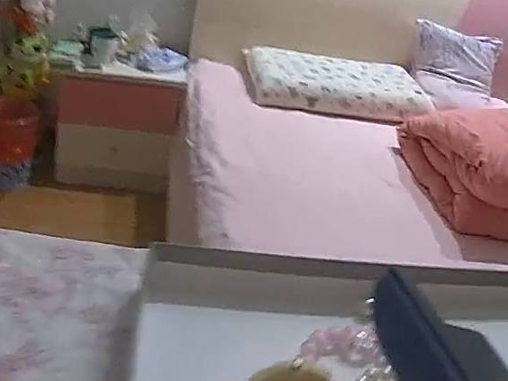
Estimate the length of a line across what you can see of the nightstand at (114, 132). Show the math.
Physical size ≈ 46.5 cm
Edges: (110, 187), (121, 63)
Size in the image = √((121 - 110)² + (187 - 63)²) = 124 px
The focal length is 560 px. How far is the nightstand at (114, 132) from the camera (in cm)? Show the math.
Depth = focal length × physical size / size in the image = 560 × 46.5 / 124 = 210.0 cm
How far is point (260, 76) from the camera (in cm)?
186.0
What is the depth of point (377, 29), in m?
2.132
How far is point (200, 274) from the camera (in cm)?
37.4
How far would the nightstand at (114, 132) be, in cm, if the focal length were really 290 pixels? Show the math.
Depth = focal length × physical size / size in the image = 290 × 46.5 / 124 = 108.8 cm
